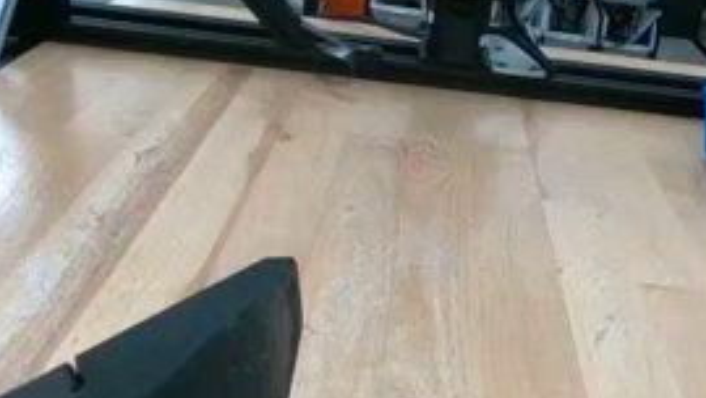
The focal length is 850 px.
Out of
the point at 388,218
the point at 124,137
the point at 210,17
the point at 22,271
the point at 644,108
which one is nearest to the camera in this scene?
the point at 22,271

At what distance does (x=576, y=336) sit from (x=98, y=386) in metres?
0.38

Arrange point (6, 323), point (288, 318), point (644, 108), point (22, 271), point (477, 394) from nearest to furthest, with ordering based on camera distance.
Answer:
point (288, 318) → point (477, 394) → point (6, 323) → point (22, 271) → point (644, 108)

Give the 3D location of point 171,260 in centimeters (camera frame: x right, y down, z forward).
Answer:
(-9.3, 3.1, 46.6)

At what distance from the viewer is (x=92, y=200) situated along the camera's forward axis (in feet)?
1.71

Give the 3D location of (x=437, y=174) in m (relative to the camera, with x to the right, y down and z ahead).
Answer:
(0.060, -0.017, 0.584)

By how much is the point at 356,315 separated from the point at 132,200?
0.562ft

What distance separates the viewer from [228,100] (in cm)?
68.2

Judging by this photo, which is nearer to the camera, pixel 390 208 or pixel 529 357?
pixel 529 357

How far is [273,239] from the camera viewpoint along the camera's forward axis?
19.38 inches

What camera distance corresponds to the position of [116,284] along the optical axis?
0.44 meters

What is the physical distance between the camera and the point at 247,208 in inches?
20.57

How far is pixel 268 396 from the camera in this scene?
0.321 feet

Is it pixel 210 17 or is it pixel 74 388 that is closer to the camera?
pixel 74 388

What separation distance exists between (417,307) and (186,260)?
125 millimetres

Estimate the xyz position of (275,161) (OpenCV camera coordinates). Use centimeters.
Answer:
(-5.0, -2.6, 58.8)

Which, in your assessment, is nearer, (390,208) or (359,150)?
(390,208)

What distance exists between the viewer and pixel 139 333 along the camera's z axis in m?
0.09

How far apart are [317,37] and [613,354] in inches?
17.12

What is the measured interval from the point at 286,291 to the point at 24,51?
2.320ft

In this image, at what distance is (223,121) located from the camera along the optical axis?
643 mm

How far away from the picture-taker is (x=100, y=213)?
1.656 ft

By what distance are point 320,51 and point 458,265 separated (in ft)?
1.08
